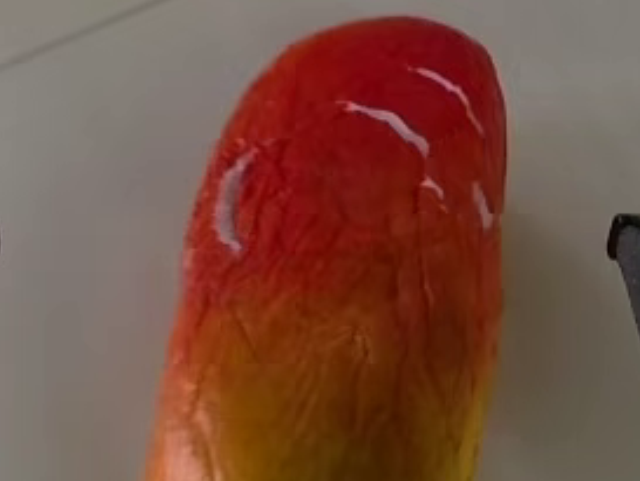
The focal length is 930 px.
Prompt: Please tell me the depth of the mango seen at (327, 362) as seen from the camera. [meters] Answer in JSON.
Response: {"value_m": 0.120}

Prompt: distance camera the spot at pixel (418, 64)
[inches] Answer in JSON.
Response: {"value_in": 5.9}

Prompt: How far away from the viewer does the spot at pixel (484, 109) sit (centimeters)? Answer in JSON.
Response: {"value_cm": 15.1}

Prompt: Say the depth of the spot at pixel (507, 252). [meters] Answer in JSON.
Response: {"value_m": 0.173}

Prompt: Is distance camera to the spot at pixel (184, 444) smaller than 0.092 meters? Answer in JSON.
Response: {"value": false}

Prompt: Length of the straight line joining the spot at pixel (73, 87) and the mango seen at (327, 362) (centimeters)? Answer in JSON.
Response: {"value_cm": 12.2}

